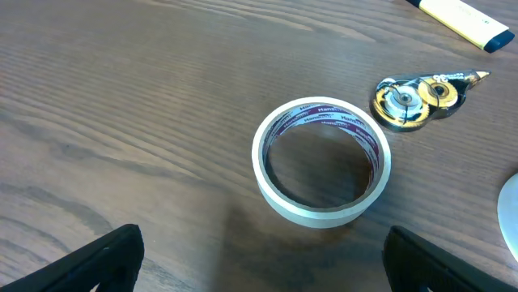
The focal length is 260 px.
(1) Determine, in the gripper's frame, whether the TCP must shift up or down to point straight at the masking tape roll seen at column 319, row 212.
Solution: Down.
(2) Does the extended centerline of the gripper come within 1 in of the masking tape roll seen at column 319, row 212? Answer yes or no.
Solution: No.
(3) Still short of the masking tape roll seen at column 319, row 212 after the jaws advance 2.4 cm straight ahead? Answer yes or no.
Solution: Yes.
